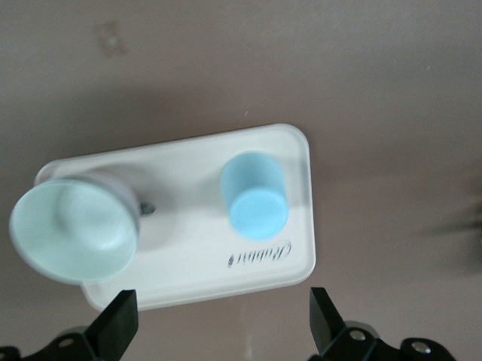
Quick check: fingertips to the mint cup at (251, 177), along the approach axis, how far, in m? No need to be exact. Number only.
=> 0.12
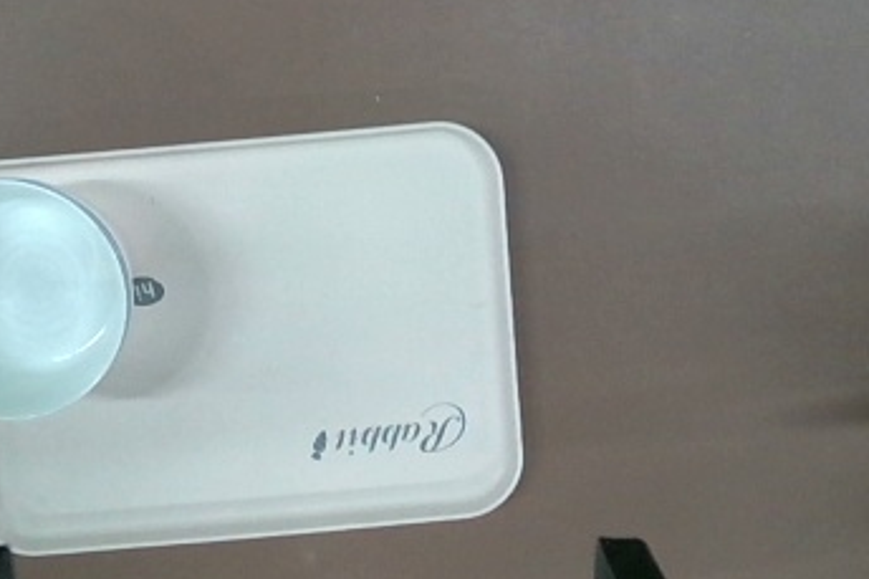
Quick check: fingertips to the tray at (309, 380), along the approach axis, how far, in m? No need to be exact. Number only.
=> 0.37
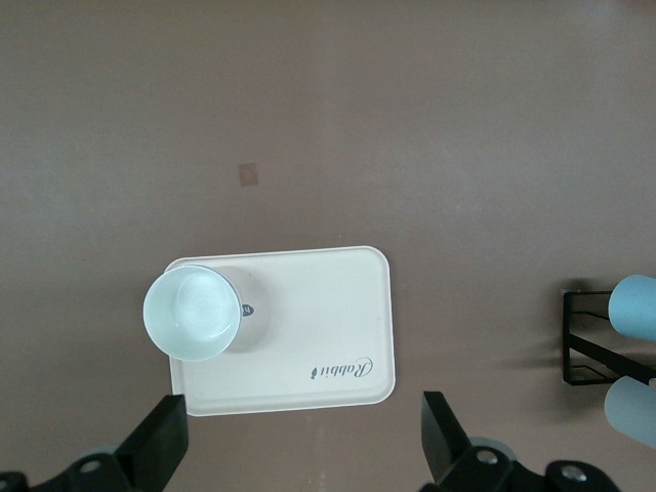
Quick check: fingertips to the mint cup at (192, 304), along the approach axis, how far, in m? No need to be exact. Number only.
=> 0.36
